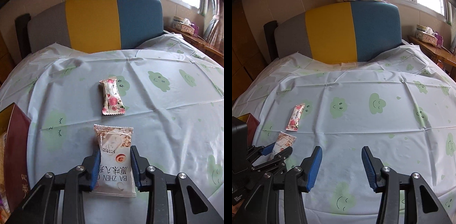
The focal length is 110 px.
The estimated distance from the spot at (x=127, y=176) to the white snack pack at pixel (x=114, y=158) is 2.4 cm.
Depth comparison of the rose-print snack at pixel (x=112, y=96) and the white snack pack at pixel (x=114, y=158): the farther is the rose-print snack.
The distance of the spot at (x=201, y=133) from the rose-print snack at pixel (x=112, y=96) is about 16.3 cm.
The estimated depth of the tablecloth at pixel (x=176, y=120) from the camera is 14.5 cm.
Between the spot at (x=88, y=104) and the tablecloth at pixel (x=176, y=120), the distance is 14.4 cm.
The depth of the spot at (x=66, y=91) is 19.2 cm.
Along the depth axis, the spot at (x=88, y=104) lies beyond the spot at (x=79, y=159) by 5.1 cm.
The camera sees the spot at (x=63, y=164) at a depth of 11.4 cm.
